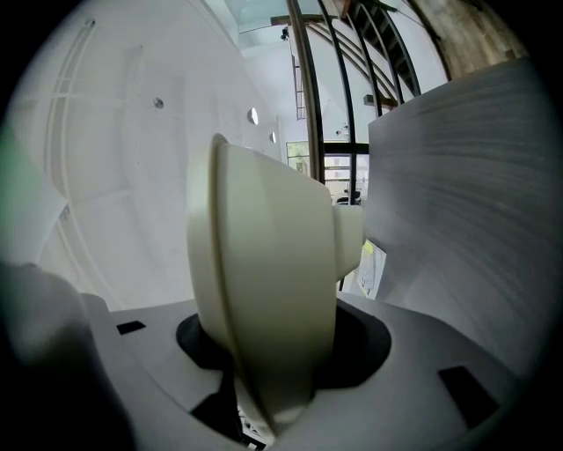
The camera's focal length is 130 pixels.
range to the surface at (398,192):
0.37 m
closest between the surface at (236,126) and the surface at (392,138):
the surface at (392,138)
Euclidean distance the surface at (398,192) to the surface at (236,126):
5.82 m
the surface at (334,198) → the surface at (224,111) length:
6.55 m
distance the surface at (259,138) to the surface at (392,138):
6.44 m
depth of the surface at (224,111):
3.58 m
